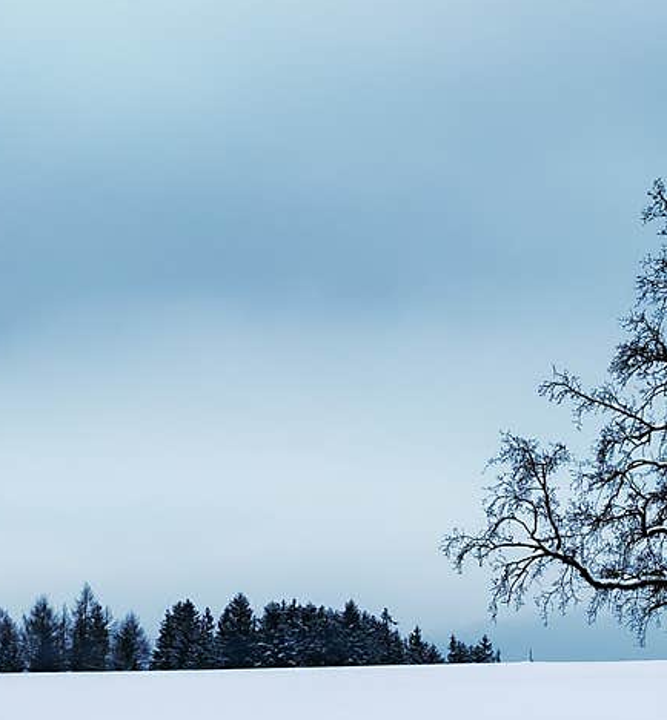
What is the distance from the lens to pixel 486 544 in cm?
2939

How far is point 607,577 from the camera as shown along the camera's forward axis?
96.4 ft

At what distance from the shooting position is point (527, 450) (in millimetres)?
29199

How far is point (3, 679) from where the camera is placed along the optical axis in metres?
64.0

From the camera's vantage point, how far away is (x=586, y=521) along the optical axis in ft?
95.1

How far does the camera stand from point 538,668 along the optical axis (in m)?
67.6

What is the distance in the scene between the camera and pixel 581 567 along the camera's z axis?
2921cm

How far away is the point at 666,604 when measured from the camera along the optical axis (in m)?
29.4

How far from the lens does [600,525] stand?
28941 mm
